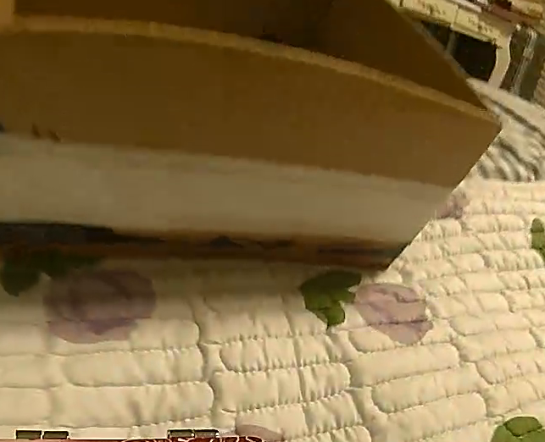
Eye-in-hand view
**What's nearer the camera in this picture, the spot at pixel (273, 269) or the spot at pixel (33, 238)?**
The spot at pixel (33, 238).

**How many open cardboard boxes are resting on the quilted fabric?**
One

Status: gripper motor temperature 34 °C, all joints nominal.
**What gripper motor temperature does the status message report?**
34 °C

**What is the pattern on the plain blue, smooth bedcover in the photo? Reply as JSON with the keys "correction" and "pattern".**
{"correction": "The cover is not plain blue and smooth; it is cream-coloured and quilted.", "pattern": "purple flowers with green leaves"}

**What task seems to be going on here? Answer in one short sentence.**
The gripper seems to be approaching an open container, perhaps to put something in or take something out.

